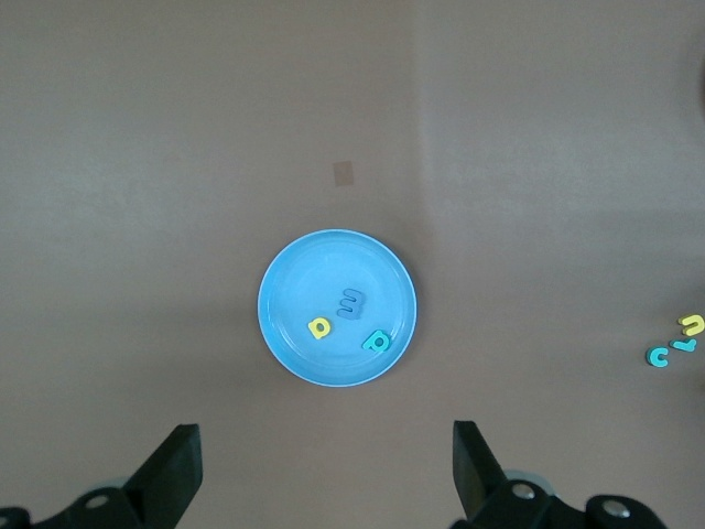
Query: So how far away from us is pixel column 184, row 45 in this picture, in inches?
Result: 21 inches from the camera.
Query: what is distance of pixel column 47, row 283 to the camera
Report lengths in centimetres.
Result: Roughly 57 centimetres.
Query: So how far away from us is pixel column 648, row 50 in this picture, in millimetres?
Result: The camera is 505 millimetres from pixel column 648, row 50.
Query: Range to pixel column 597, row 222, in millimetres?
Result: 525 millimetres.
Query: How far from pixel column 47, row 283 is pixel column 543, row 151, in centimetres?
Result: Approximately 67 centimetres.
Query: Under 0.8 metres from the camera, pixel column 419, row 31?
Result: yep
